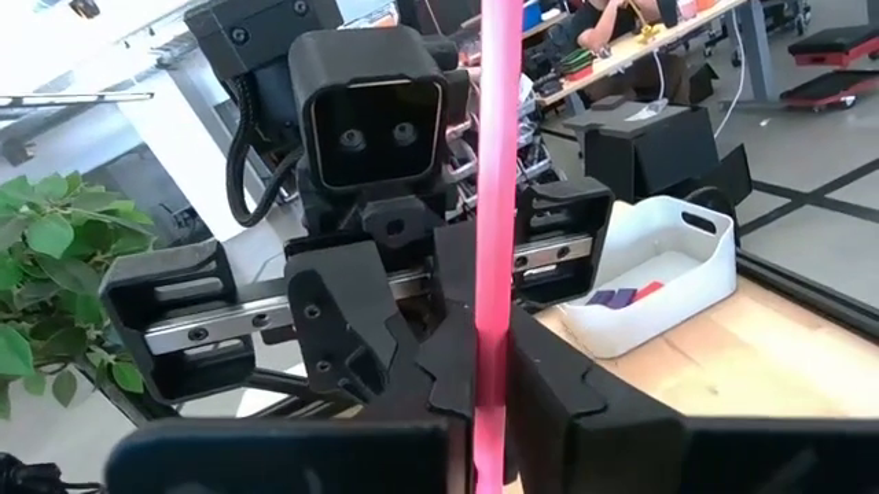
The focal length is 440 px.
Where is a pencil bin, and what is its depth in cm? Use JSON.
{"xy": [669, 244], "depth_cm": 56.5}
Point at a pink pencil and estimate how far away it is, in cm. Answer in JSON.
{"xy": [489, 276], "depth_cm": 8.5}
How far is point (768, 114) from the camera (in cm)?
269.9
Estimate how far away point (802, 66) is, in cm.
274.5
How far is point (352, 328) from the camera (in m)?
0.130
